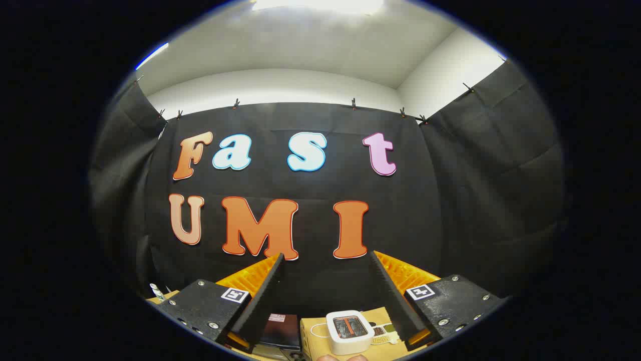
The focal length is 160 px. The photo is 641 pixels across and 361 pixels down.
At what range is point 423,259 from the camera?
25.42 inches

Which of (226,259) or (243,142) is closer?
(226,259)

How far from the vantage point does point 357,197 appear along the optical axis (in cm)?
71.7

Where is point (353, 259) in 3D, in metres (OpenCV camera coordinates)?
(0.117, 0.344, 0.615)

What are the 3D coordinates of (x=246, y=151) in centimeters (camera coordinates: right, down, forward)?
(-38.4, -19.8, 71.8)

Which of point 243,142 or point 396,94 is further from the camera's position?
point 396,94

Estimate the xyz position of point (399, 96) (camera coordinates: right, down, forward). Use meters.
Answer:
(1.347, -1.884, 2.327)

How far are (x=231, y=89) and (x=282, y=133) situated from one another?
1829 millimetres

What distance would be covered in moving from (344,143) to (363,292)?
829 millimetres

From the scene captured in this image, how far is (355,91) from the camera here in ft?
6.84

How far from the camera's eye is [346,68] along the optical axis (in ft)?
6.64

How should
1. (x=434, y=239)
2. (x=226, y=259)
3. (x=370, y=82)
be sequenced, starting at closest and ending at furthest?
(x=226, y=259), (x=434, y=239), (x=370, y=82)

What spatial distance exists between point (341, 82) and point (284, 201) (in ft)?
8.09

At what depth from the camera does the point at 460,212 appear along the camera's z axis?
27.22 inches

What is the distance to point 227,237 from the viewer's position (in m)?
0.58

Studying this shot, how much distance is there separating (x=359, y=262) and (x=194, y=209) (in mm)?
807

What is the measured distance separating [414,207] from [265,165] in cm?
76.1

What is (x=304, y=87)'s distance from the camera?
188.9 cm

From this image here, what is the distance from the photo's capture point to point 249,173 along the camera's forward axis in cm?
68.5

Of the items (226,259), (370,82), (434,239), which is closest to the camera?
(226,259)

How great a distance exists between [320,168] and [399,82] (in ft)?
9.62

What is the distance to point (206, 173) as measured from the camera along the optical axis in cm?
66.0
